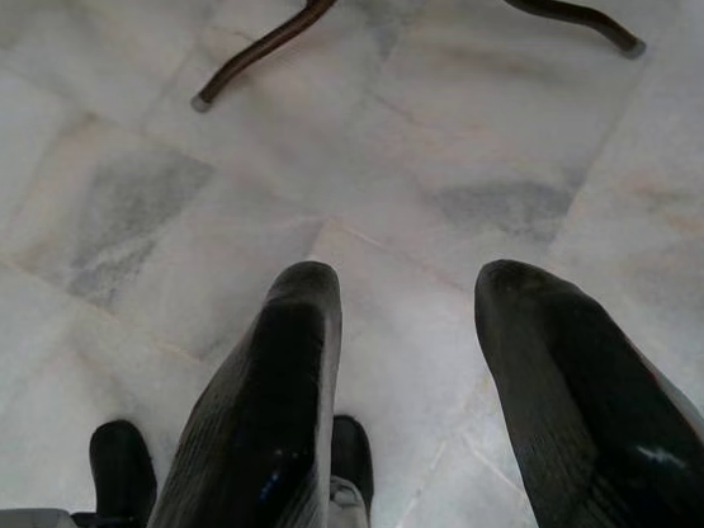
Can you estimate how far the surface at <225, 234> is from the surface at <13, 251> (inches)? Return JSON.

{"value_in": 12.5}

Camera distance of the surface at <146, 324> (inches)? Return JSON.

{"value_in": 27.3}

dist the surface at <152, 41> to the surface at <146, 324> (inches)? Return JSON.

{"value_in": 18.2}

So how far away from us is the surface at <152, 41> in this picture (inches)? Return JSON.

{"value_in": 32.0}

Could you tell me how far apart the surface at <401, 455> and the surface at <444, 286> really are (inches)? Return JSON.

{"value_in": 8.6}

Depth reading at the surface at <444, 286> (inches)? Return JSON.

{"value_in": 26.7}

